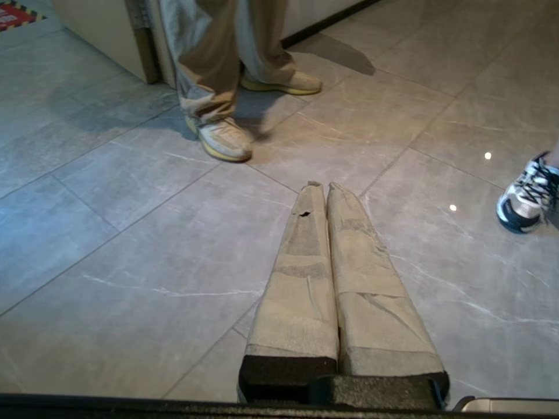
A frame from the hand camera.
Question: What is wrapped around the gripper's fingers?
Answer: Beige tape is wrapped around the gripper's fingers.

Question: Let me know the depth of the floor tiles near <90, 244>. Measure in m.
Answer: 0.97

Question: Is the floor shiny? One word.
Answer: Yes

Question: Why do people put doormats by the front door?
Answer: Doormats let people wipe dirt and water off their shoes before coming inside.

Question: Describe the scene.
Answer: A gripper with two long, tapered fingers points out over a shiny grey tiled floor. A person in loose tan trousers and light shoes stands ahead, and another shoe shows at the right edge. A bit of red with a striped border is visible in the top left corner.

